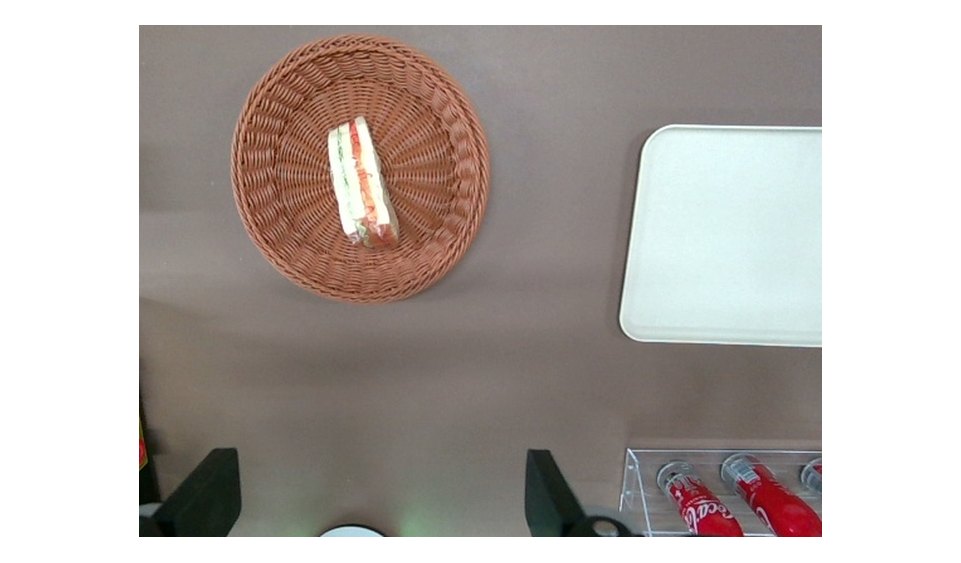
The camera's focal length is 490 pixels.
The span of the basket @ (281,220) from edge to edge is 29.1 cm.
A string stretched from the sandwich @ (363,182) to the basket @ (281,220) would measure 15.0 cm.
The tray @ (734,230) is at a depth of 58.9 cm.
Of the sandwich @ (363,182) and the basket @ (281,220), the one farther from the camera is the basket.
